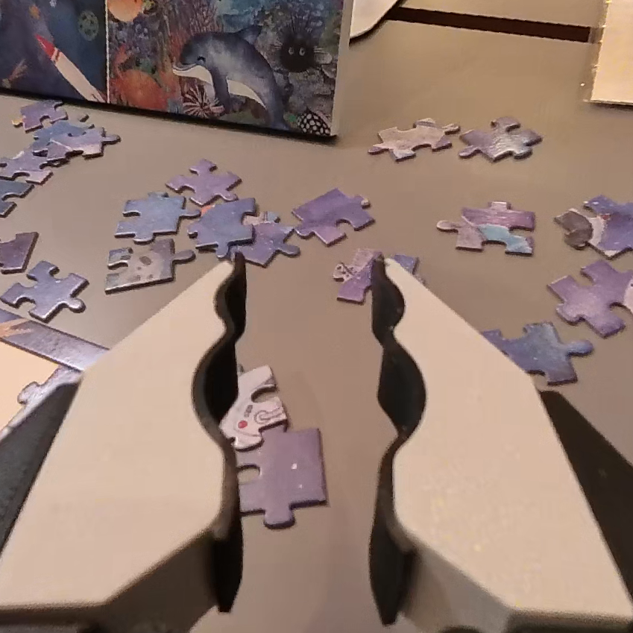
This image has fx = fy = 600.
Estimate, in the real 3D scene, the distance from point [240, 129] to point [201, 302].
Approximately 10.1 inches.

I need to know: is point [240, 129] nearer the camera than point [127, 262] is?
No.

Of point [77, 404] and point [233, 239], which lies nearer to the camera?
Point [77, 404].

